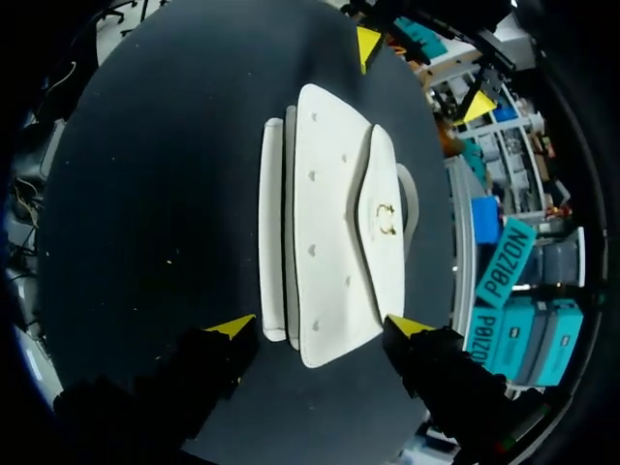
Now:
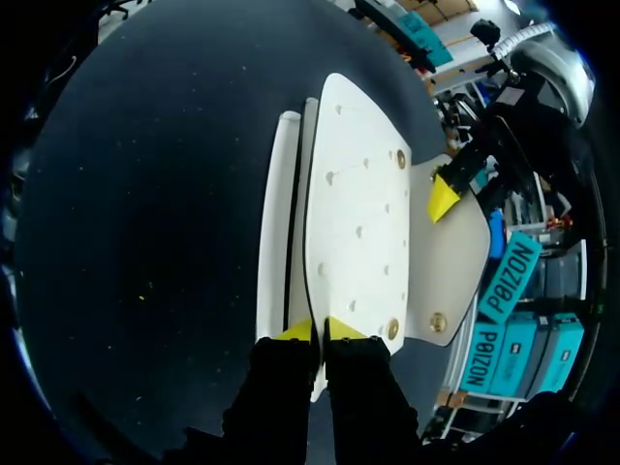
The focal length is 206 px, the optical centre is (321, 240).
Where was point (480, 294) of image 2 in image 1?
[478, 279]
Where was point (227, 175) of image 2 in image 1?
[224, 177]
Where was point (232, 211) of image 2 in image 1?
[230, 206]
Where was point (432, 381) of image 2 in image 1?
hidden
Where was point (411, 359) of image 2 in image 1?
hidden
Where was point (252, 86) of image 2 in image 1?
[241, 97]
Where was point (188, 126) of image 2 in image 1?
[188, 137]
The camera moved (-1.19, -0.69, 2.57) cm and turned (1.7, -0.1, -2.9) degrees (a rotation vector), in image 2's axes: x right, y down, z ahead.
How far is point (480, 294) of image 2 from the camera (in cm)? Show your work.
Same point in image 1: (478, 279)
Lens distortion: too large to triangulate
Depth ~ 62.0 cm
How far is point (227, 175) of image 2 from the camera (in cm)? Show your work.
Same point in image 1: (224, 177)
Lens distortion: too large to triangulate
Depth ~ 12.0 cm
